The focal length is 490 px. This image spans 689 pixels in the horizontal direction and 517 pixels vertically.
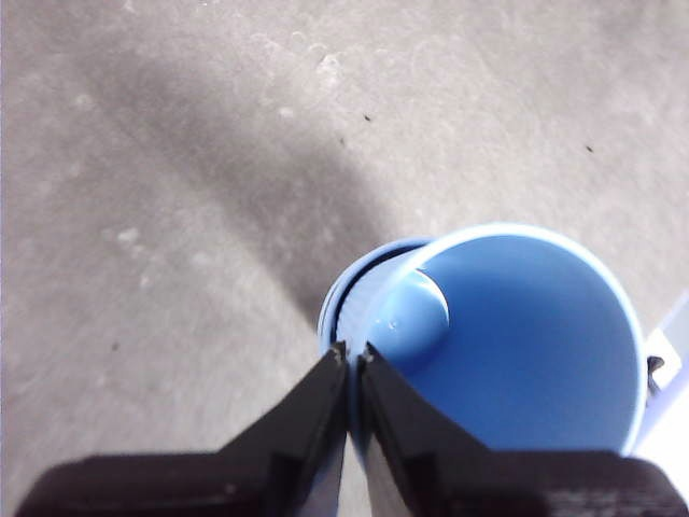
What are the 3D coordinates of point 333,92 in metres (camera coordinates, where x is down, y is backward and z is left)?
(-0.114, -0.335, 0.013)

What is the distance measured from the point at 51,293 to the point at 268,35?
0.215 metres

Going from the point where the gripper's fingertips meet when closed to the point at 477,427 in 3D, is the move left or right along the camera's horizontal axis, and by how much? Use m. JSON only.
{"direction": "right", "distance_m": 0.044}

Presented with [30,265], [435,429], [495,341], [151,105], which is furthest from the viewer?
[151,105]

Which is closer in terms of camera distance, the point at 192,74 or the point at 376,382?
the point at 376,382

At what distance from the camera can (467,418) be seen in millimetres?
180

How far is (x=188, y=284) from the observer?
0.306 metres

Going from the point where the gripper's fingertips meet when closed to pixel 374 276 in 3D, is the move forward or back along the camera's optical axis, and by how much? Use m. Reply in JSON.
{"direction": "forward", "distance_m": 0.024}

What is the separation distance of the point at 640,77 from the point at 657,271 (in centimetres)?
14.9

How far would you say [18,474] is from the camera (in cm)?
28.0

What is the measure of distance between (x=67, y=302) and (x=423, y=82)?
272 millimetres

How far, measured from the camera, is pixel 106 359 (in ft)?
0.963

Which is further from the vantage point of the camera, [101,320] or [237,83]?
[237,83]

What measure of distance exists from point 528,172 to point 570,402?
23.3 cm

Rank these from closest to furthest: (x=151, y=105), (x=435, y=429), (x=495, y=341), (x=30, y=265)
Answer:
1. (x=435, y=429)
2. (x=495, y=341)
3. (x=30, y=265)
4. (x=151, y=105)

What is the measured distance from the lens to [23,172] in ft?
0.978

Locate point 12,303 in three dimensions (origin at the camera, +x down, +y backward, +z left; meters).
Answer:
(0.026, -0.289, 0.200)

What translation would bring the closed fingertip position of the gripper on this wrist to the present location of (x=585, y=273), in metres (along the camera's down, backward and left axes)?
(-0.023, -0.008, -0.067)

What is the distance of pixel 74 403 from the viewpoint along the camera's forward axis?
0.946 feet

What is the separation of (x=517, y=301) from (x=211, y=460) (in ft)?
0.460

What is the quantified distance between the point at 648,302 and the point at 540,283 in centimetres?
24.7

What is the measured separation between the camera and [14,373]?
0.285 metres

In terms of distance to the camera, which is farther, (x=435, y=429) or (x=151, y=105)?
(x=151, y=105)

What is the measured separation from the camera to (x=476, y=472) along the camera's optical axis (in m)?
0.054

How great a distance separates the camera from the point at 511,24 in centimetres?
36.1

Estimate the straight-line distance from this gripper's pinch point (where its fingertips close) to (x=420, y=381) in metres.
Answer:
0.089

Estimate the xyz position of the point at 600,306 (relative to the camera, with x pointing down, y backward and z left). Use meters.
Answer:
(0.014, -0.143, -0.072)
